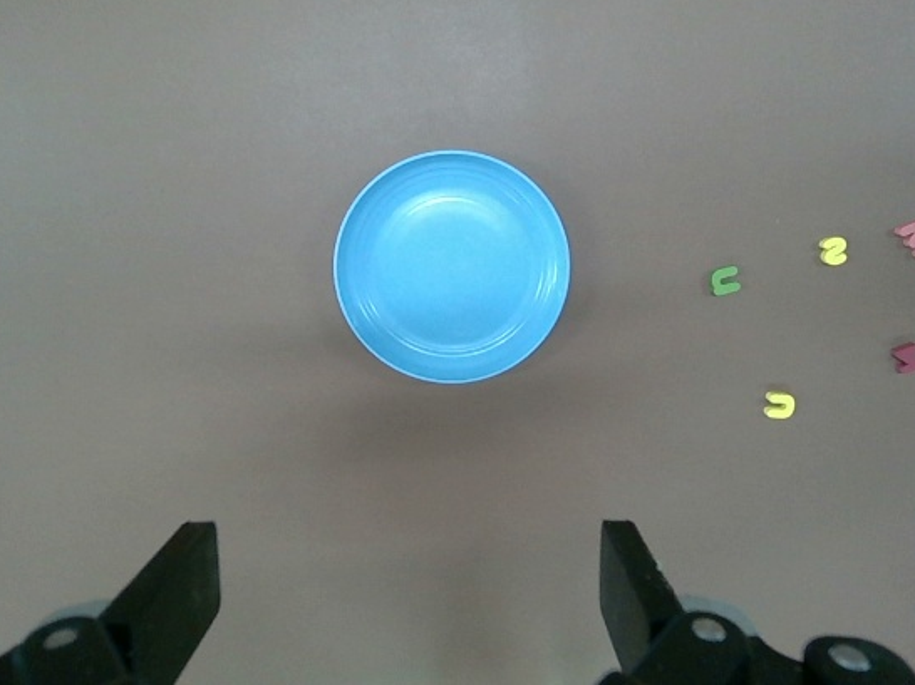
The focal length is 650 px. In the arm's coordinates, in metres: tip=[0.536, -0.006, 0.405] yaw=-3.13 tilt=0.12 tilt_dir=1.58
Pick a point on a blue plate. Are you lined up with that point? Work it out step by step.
Blue plate: at (453, 257)
Where the gripper would land: (440, 265)
Offset right in the picture ≈ 0.011 m
Offset up in the picture ≈ 0.007 m
Picture right, in the arm's axes = (cos(yaw), sin(yaw)) = (cos(-3.13), sin(-3.13)) = (-1.000, -0.012)
Picture up, in the arm's axes = (-sin(yaw), cos(yaw)) = (0.012, -1.000)
Move = offset right × picture right + offset up × picture up = 0.011 × (-1.000, -0.012) + 0.007 × (0.012, -1.000) = (-0.011, -0.007) m
Goal = tip + move = (0.536, -0.006) + (-0.011, -0.007) = (0.525, -0.013) m
Length of the move = √((-0.011)² + (-0.007)²) = 0.013 m
Lined up (within 0.02 m)? 0.013 < 0.02, so yes
